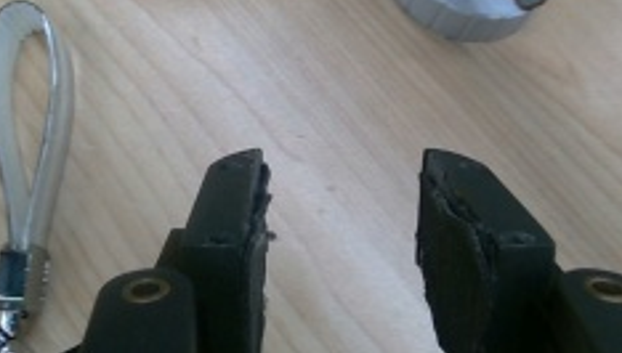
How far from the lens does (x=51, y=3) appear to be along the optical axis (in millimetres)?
185

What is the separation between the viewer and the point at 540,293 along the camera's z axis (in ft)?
0.234

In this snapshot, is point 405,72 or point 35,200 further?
point 405,72

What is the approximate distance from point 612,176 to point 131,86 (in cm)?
16.0

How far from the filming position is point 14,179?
17.0 centimetres

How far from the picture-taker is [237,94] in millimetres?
185

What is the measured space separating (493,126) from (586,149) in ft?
0.107

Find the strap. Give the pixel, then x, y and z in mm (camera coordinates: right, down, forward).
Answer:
(27,115), at (-88, -19, 176)

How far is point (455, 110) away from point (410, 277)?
0.058 meters

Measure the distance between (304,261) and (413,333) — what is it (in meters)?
0.039

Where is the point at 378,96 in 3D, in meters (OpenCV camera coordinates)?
(0.022, -0.026, 0.190)

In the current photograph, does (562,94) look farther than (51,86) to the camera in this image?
Yes

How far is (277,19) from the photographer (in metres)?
0.193

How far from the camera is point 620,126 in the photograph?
198mm

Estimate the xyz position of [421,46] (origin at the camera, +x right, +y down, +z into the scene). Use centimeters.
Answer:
(3.7, -4.4, 19.7)

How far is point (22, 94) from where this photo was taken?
0.177 metres

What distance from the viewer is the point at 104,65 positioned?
18.2cm

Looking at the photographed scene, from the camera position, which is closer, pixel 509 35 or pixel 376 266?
pixel 376 266
